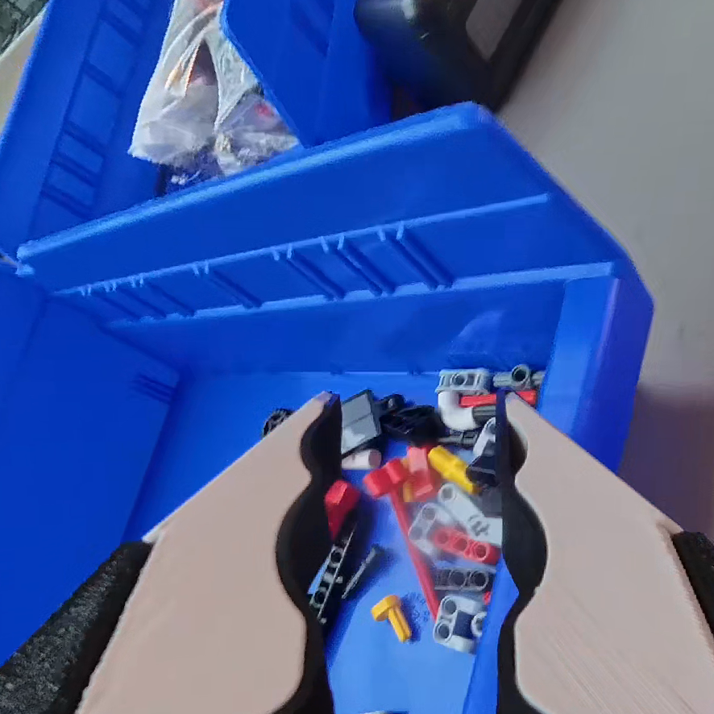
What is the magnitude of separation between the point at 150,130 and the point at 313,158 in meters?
0.227

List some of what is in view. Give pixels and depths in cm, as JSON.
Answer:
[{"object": "blue bin", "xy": [248, 234], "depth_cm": 22.3}]

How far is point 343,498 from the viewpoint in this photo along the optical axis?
24.2 centimetres

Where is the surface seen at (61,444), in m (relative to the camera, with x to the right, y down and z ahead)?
(-0.143, 0.048, 0.339)

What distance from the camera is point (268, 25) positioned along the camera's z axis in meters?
0.281

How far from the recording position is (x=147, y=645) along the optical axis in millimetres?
76

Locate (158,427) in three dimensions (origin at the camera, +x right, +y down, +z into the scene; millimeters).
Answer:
(-108, 44, 377)

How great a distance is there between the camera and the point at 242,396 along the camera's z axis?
34.2cm

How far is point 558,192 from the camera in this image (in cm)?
15.2

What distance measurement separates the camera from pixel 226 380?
35.6cm

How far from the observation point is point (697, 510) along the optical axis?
0.170 metres

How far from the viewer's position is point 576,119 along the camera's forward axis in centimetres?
27.1
